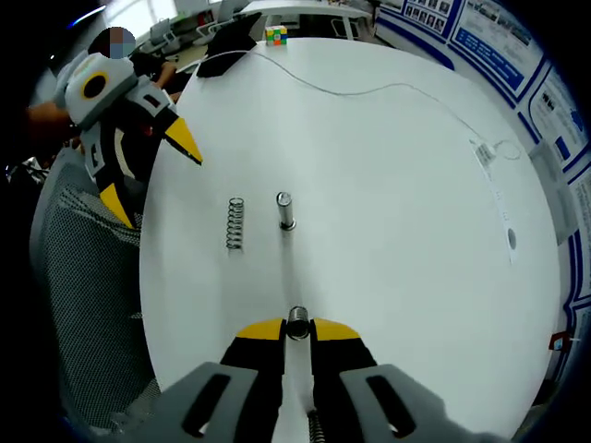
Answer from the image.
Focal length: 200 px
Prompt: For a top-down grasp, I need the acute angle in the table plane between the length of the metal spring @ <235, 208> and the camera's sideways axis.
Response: 87°

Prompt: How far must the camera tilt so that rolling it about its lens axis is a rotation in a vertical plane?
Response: 70°

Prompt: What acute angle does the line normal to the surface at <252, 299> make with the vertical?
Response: 0°

